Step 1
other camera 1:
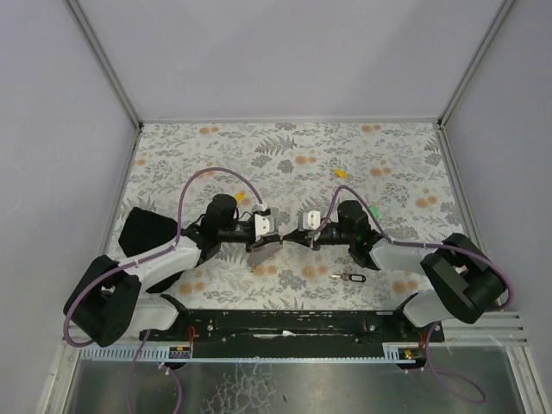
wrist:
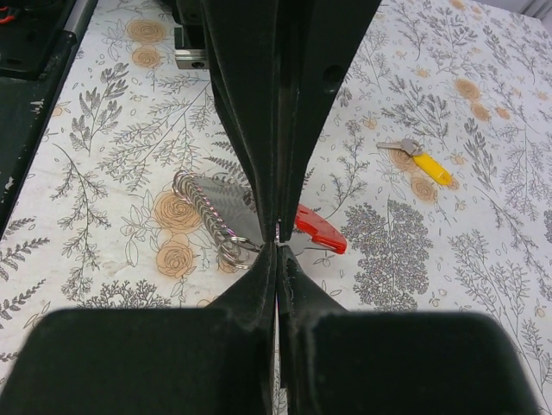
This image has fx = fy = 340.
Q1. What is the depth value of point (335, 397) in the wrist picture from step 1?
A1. I'd estimate 29 mm.

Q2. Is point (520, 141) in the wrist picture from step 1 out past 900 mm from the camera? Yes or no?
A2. No

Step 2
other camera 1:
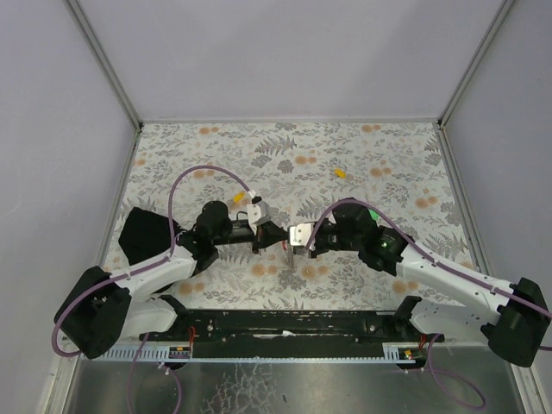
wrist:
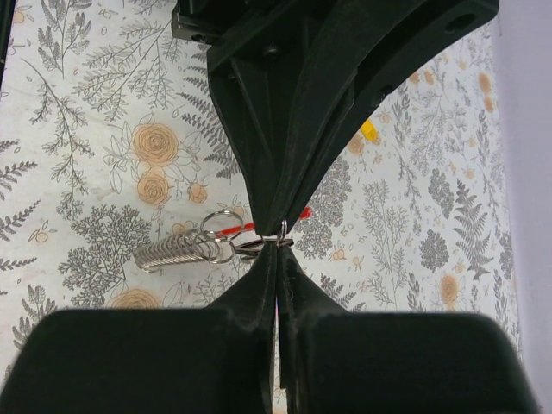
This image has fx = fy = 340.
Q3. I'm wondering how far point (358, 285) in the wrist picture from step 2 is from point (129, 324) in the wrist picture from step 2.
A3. Around 381 mm, point to point.

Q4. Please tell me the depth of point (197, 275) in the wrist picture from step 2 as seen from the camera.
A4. 301 mm.

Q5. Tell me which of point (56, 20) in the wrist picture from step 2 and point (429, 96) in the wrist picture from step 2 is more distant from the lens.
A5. Point (429, 96) in the wrist picture from step 2 is further away.

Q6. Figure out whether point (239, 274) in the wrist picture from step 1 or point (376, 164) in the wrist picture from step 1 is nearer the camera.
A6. The nearer one is point (239, 274) in the wrist picture from step 1.

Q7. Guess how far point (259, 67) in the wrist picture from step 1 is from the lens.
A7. Roughly 102 mm.

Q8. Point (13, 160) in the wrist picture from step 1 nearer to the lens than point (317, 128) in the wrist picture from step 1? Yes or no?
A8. No

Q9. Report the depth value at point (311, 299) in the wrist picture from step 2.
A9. 85 mm.

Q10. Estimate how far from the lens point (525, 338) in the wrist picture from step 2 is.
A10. It's about 554 mm away.

